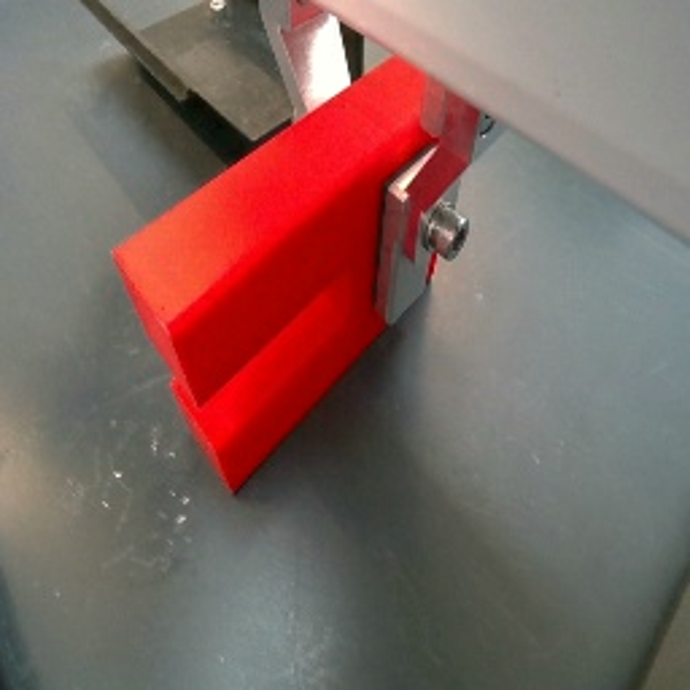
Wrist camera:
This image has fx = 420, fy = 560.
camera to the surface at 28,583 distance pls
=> Close to 120 millimetres.
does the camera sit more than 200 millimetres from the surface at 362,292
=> No.
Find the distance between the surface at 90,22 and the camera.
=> Estimated at 277 millimetres.
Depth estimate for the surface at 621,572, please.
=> 120 millimetres or so.
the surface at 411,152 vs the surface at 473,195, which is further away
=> The surface at 473,195 is further away.
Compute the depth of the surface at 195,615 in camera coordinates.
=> About 116 millimetres.
